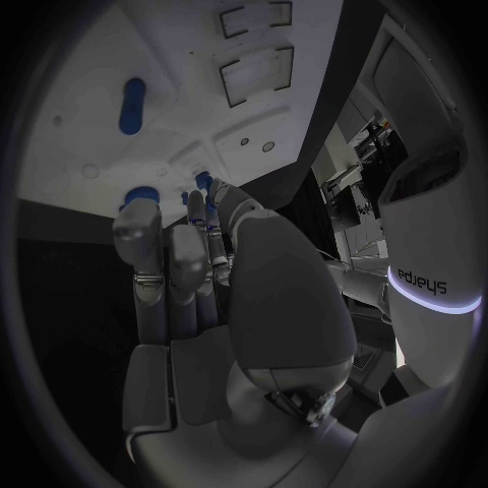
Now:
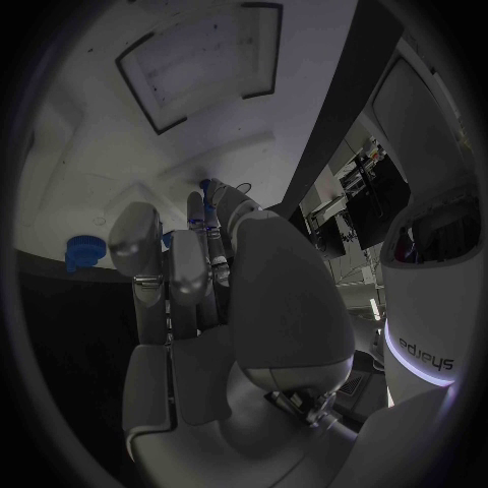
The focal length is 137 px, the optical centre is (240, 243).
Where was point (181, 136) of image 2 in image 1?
[234, 109]
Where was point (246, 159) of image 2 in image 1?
[272, 124]
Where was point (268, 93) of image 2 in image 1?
[287, 86]
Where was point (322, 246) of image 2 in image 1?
[337, 215]
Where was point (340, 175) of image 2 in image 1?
[353, 143]
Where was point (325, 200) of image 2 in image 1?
[340, 169]
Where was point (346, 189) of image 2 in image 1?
[362, 159]
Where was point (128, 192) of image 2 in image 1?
[192, 146]
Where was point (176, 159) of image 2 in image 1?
[229, 123]
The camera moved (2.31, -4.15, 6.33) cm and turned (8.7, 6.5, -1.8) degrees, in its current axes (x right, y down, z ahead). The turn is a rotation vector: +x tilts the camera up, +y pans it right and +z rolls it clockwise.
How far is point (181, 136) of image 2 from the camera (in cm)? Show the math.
Match in image 1: (234, 109)
Lens distortion: too large to triangulate
Estimated depth ≈ 8.0 cm
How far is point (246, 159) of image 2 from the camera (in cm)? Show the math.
Match in image 1: (272, 124)
Lens distortion: too large to triangulate
Estimated depth ≈ 11.9 cm
